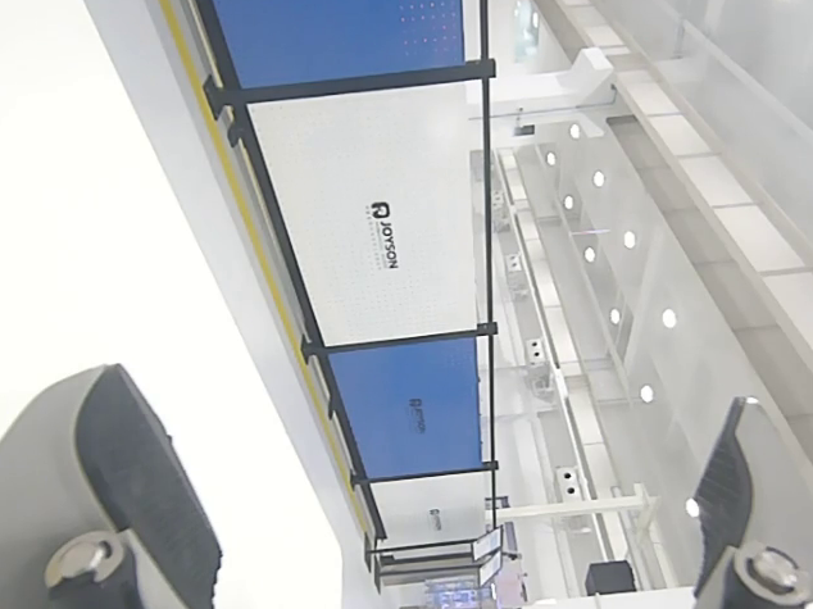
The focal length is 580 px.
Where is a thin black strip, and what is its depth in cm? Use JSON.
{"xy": [467, 71], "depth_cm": 190.7}
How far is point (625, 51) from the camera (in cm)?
599.6
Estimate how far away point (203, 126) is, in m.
2.01
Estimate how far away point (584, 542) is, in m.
5.50
